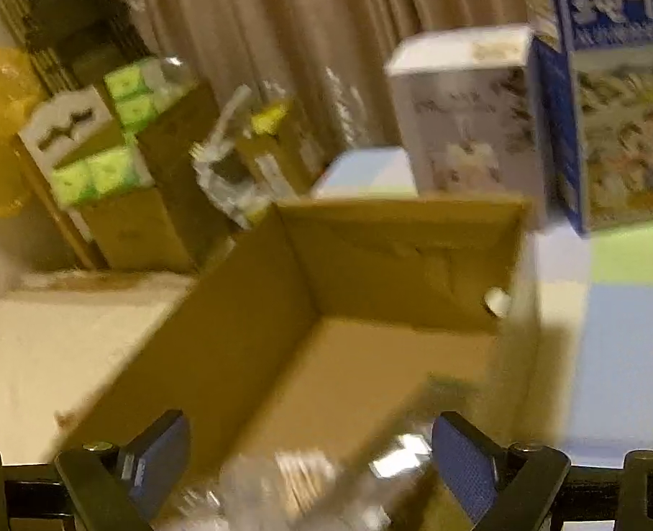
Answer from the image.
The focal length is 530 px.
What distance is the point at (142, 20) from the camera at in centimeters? Maybe 175.6 centimeters.
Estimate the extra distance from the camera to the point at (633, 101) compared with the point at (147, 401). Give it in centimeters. Estimated 7.5 centimeters.
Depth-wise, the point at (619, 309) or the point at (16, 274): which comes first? The point at (619, 309) sits closer.
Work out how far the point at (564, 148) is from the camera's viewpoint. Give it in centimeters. Its depth is about 46.3 centimeters.
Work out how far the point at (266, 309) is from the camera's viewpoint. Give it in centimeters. Estimated at 43.6 centimeters.
